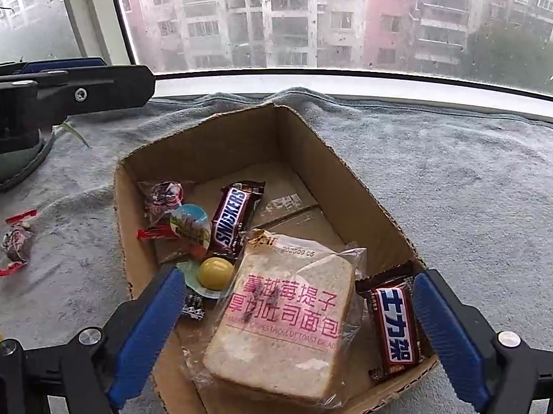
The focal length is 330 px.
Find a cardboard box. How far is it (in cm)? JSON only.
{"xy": [313, 196], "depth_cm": 29.4}
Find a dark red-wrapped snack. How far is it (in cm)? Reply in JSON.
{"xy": [240, 199], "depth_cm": 26.9}
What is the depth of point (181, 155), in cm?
28.6
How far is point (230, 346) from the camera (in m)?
0.175
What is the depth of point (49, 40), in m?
0.374
